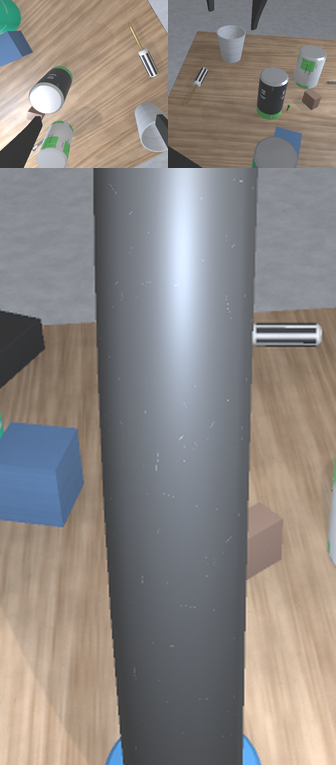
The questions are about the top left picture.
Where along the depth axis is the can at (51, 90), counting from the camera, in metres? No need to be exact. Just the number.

0.26

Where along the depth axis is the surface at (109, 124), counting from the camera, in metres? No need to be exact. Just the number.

0.42

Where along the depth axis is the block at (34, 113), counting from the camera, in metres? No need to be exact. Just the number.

0.38

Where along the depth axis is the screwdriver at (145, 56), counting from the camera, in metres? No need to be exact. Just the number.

0.32

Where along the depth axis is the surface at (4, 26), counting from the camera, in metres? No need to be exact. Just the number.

0.28

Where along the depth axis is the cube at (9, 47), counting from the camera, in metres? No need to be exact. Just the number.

0.30

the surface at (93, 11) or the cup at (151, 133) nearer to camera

surface at (93, 11)

